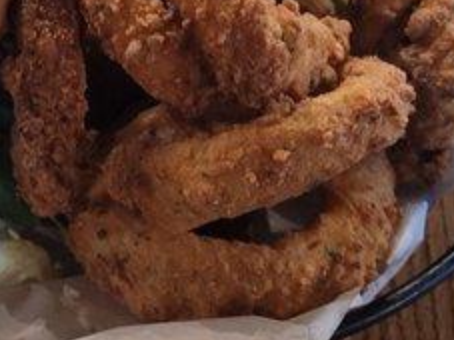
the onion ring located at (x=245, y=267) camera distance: 0.493 m.
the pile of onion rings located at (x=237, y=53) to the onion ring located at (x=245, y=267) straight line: 0.059 m.
